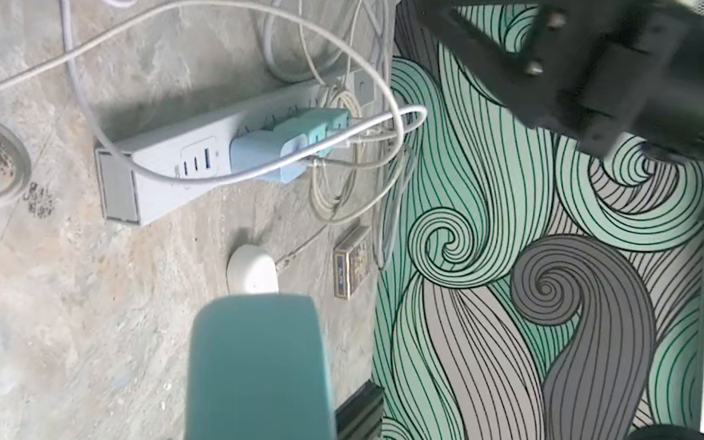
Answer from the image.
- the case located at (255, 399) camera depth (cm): 9.1
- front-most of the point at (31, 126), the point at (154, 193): point at (31, 126)
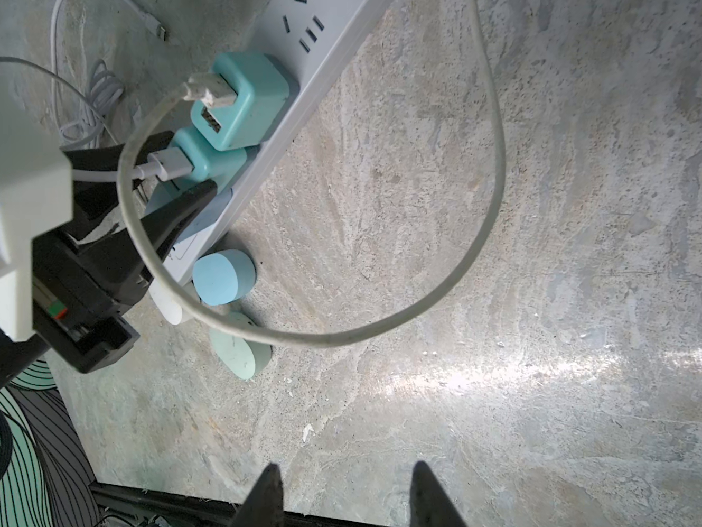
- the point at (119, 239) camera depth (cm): 16.6
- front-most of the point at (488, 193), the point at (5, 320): point at (5, 320)
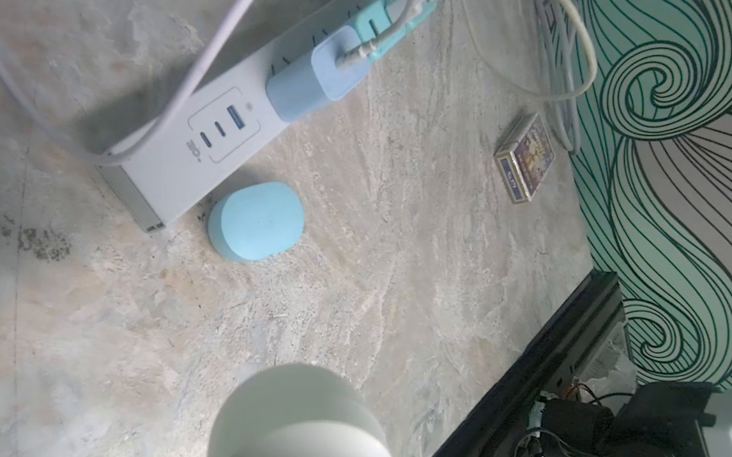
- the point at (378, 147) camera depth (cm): 36.6
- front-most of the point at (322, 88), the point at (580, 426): point at (322, 88)
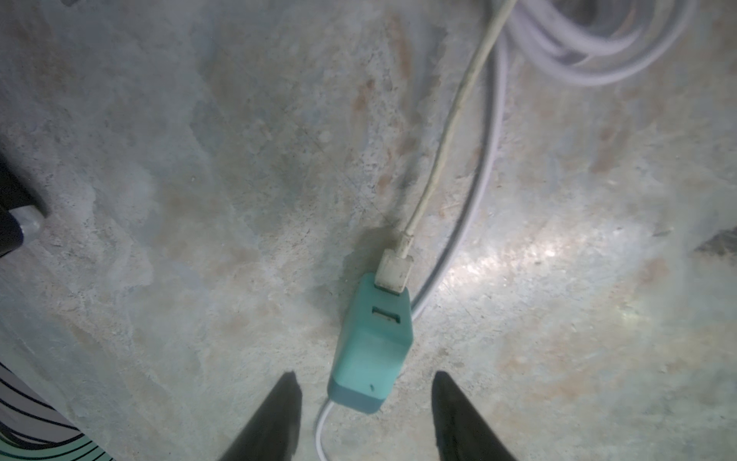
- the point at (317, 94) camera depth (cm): 10.9
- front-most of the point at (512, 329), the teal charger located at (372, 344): teal charger located at (372, 344)
